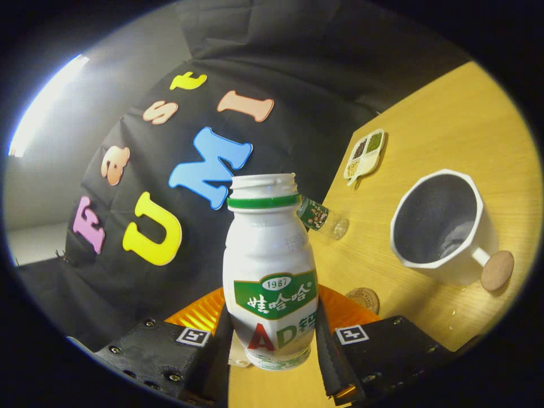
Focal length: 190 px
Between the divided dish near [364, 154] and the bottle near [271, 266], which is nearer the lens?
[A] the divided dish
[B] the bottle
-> B
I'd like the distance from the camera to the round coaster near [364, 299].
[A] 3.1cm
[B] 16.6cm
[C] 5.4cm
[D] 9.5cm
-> B
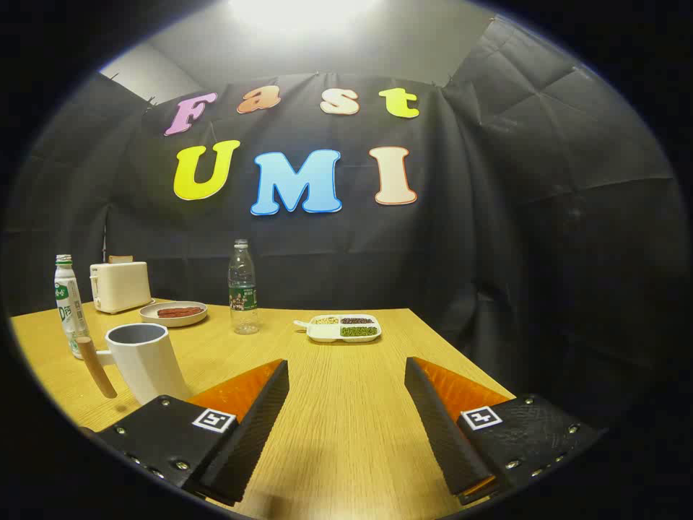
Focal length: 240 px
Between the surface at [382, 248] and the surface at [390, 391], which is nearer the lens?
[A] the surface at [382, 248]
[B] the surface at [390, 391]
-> B
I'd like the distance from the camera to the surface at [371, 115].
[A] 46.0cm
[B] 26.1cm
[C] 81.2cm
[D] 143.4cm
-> C
